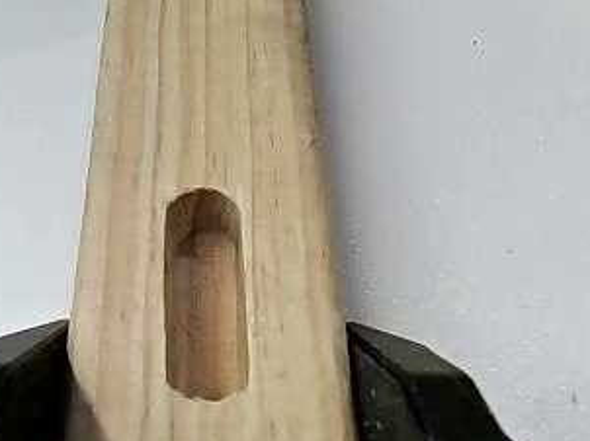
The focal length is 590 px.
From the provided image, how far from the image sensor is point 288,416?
75mm

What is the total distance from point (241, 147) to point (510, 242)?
57 mm

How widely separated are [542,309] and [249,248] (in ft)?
0.19

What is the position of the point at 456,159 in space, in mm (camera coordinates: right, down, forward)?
(34, -13, 134)

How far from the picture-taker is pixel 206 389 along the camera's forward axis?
0.271 feet

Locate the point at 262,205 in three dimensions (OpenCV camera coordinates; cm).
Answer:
(-0.5, -0.2, 9.6)

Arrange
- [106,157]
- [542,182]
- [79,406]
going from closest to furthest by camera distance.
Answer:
1. [79,406]
2. [106,157]
3. [542,182]

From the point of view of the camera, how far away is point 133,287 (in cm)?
8.5

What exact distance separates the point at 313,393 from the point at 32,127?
98 millimetres

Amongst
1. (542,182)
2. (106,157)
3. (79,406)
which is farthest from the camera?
(542,182)

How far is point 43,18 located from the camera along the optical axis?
0.520 feet

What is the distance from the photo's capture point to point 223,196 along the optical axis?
97 millimetres

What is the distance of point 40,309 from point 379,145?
0.263 ft

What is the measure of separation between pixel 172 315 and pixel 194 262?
11mm

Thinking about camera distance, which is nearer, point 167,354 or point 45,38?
point 167,354

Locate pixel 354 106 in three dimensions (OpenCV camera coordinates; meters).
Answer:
(0.013, -0.026, 0.143)

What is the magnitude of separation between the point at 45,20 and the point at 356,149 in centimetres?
9.1

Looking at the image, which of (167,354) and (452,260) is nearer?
(167,354)

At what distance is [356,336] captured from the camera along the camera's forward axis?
0.279 ft

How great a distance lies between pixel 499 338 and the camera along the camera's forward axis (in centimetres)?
11.1

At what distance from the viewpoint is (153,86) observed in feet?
0.36

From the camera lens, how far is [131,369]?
0.08 meters

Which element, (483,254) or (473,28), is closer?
(483,254)
